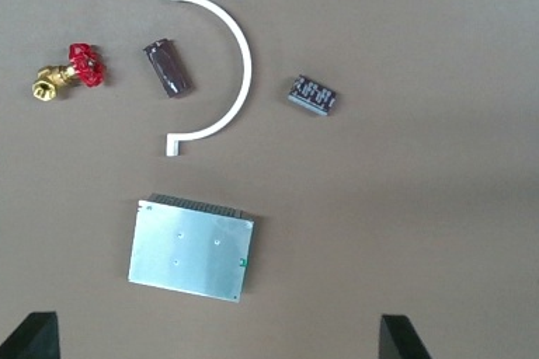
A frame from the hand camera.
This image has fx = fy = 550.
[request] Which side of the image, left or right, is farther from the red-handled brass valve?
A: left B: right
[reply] B
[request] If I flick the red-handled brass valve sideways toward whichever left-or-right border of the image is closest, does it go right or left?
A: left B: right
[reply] A
